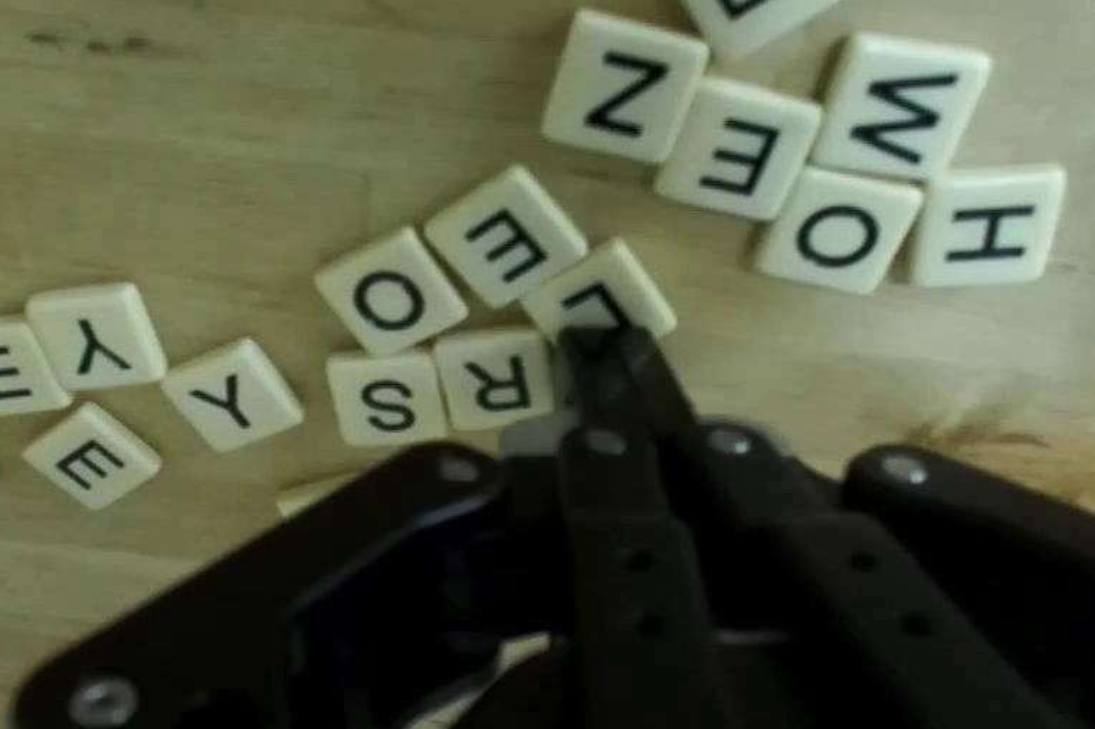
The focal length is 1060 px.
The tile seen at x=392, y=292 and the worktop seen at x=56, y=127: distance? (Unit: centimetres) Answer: 5.7 cm
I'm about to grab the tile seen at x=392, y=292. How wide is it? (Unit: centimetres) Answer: 1.9 cm
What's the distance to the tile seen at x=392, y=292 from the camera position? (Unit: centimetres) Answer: About 16.7 cm.
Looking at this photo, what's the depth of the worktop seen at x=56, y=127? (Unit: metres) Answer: Roughly 0.159 m.
